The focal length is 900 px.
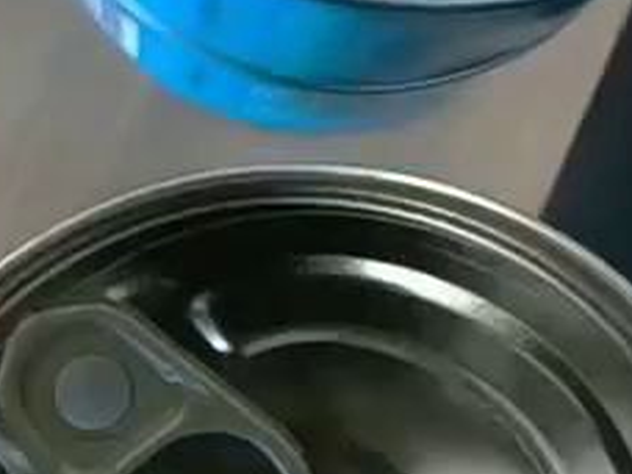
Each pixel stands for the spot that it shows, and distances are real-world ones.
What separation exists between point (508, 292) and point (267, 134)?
66 millimetres

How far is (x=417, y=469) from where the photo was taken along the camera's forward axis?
8.4 centimetres

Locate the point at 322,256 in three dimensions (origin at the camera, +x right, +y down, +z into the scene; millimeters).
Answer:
(0, 2, 82)

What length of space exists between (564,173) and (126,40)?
0.10 metres

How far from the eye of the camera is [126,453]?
7.5 centimetres

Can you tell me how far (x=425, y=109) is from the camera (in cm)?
14.6

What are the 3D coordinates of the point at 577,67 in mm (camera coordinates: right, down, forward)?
(42, -28, 153)

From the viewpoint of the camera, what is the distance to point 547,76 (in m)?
0.15

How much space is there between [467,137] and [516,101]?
11 mm

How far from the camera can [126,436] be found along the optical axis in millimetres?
75

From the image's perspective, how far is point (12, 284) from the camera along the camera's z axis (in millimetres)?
77

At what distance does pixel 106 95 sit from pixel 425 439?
7.8 centimetres

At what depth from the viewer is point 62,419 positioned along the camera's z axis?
0.246 feet

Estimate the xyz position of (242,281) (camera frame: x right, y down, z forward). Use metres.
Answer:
(-0.007, 0.004, 0.082)

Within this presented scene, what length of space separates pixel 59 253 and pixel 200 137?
0.06 m

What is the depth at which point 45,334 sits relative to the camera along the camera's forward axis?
0.07 m

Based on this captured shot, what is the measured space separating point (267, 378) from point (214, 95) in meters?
0.06

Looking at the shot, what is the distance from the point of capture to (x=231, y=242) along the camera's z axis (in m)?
0.08
